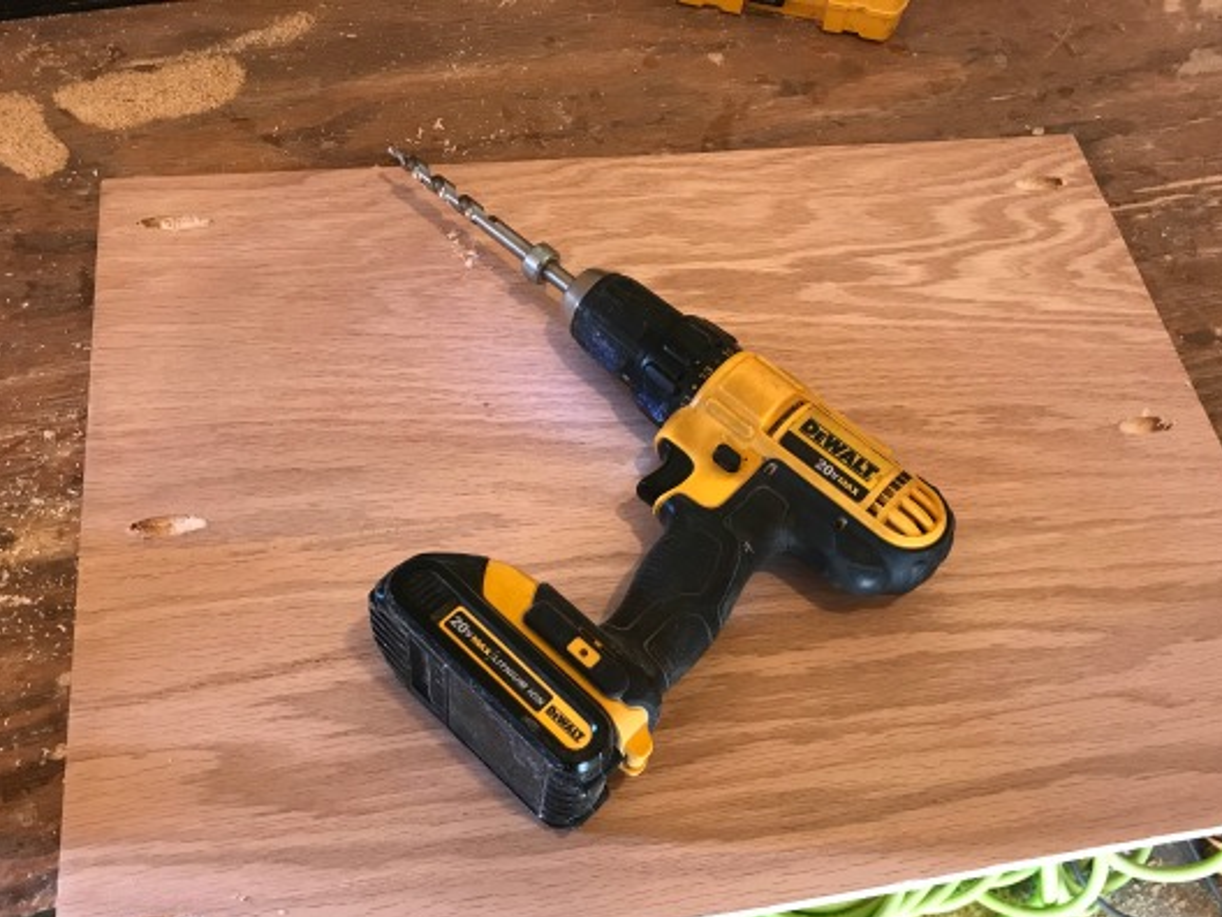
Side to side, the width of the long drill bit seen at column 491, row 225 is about 0.8 centimetres.
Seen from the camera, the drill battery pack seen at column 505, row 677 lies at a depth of 75.4 centimetres.
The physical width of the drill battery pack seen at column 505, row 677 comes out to 6.8 centimetres.
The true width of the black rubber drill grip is 4.2 centimetres.
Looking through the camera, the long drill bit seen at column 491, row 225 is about 90.0 centimetres away.
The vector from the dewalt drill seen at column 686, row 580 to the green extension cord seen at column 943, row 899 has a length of 35.9 centimetres.
